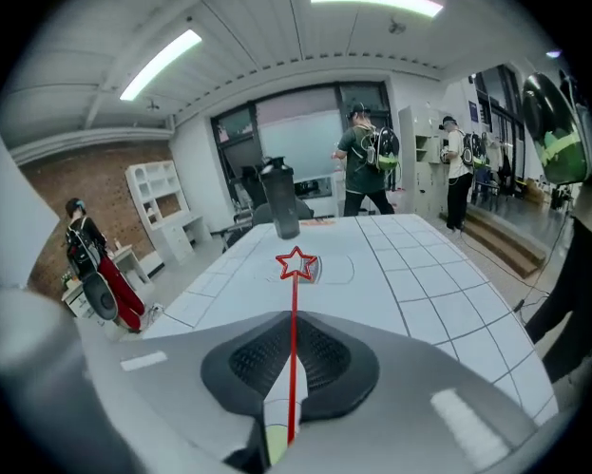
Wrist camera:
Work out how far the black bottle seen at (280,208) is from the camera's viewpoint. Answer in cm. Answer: 37.7 cm
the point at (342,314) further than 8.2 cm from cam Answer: yes
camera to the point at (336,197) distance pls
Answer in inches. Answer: 86.9 in
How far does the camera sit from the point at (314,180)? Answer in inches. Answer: 111.6 in
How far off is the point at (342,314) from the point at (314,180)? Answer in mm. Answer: 2963 mm
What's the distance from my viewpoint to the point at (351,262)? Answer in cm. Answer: 26.6 cm
